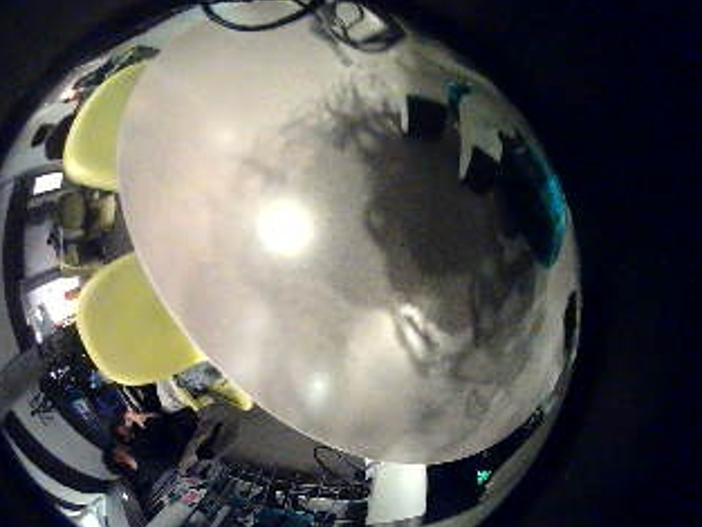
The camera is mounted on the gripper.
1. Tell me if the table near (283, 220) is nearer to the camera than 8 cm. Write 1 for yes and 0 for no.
1
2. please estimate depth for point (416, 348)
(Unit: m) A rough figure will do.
0.07
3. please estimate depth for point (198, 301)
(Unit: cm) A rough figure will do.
7
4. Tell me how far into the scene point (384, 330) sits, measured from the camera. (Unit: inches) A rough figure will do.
3
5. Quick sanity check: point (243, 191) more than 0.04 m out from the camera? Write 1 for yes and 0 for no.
1
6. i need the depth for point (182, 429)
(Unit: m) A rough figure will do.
0.30
